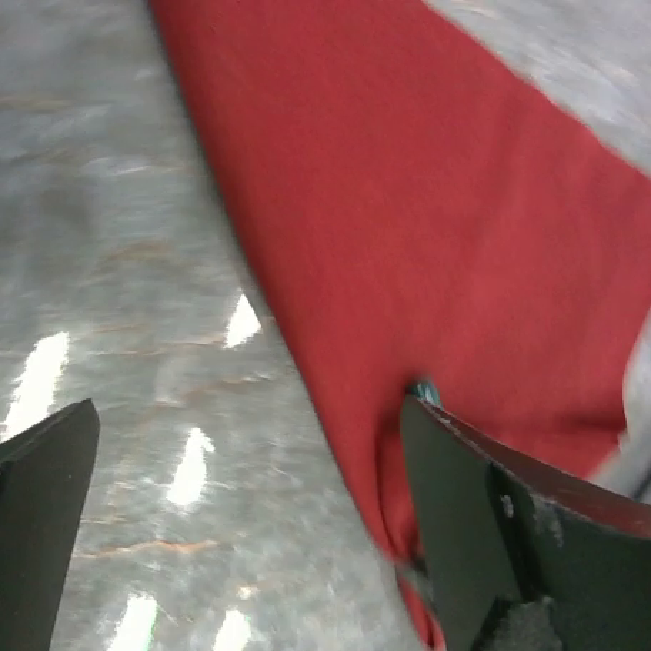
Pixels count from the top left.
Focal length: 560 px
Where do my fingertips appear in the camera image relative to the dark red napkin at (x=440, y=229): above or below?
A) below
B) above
A
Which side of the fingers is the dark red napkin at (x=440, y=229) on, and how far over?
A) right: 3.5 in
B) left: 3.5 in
A
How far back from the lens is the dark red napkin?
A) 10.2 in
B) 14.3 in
A
